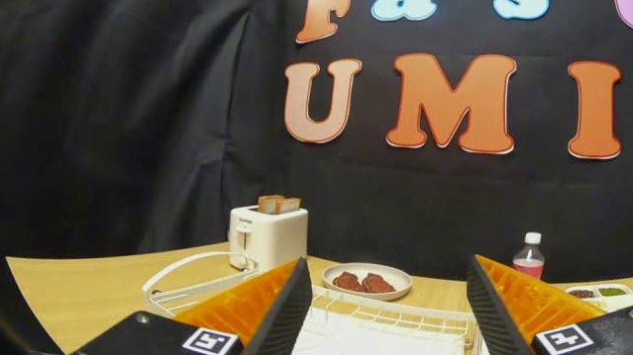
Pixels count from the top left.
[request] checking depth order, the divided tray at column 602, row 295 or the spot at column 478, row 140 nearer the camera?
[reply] divided tray at column 602, row 295
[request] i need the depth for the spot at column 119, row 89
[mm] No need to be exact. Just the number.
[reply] 781
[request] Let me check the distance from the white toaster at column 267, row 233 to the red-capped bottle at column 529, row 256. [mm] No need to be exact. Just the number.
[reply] 482
